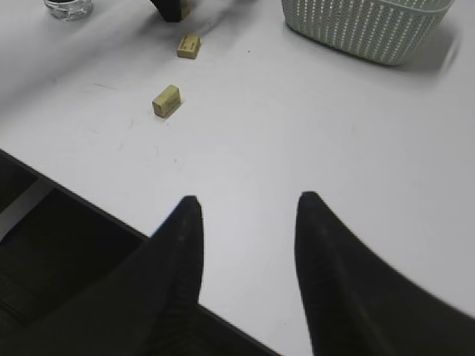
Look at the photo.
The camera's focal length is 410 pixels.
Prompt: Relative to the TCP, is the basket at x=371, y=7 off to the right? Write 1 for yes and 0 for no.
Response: 1

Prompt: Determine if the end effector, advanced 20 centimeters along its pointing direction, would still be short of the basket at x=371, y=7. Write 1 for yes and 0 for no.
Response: 1

